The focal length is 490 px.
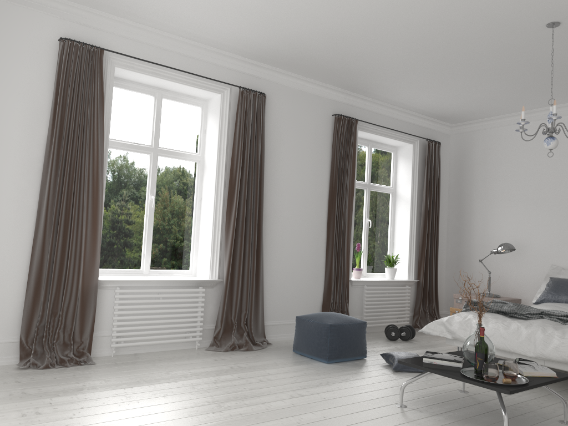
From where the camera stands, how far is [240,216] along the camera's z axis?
5109 millimetres

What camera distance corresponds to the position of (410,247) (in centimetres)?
697

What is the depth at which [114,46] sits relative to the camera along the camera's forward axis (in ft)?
14.7

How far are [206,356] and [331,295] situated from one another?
6.20 ft

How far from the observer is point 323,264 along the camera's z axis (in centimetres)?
595

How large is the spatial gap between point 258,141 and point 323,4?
1.67m

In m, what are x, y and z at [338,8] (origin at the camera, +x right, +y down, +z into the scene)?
(0.45, -1.68, 4.04)

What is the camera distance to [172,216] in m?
5.17

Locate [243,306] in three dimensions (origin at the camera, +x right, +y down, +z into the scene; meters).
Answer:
(-0.41, 0.96, 5.07)

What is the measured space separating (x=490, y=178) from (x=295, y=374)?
443 centimetres

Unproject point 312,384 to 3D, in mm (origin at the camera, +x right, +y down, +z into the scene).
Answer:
(218, 1334, 3823)

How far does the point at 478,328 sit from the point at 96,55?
12.4 feet

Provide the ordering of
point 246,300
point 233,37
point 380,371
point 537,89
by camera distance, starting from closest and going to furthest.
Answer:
1. point 380,371
2. point 233,37
3. point 246,300
4. point 537,89

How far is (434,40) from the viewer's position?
14.9ft

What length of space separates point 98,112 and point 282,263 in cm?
252

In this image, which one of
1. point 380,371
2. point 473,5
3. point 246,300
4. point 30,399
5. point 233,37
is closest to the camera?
point 30,399

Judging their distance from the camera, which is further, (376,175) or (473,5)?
(376,175)

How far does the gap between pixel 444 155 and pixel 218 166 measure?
12.8ft

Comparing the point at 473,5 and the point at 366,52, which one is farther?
the point at 366,52

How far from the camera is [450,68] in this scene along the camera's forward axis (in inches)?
205

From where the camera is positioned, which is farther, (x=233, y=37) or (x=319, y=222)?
(x=319, y=222)

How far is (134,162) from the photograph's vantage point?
4.93 metres

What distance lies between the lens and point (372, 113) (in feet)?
21.4
